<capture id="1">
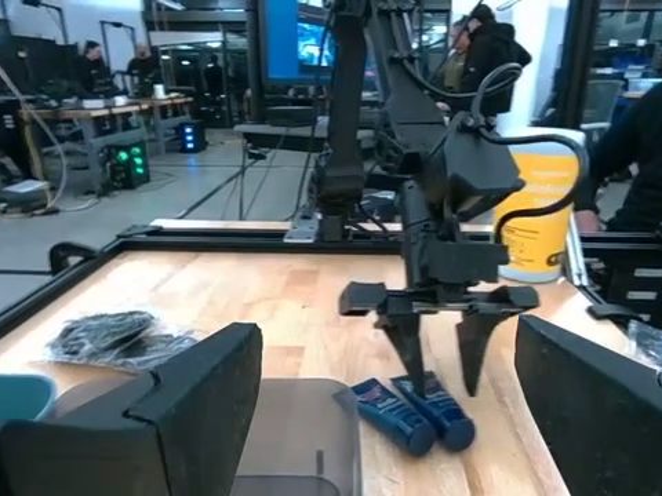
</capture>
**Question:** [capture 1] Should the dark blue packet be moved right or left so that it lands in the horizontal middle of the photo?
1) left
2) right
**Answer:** 1

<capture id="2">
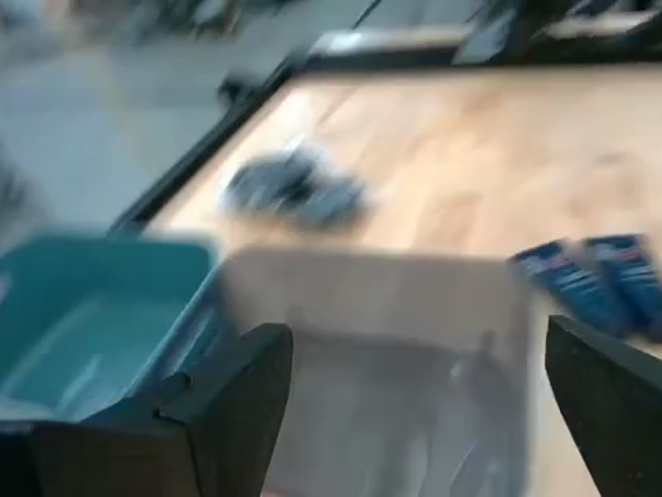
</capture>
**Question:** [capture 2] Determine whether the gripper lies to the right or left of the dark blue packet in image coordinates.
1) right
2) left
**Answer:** 2

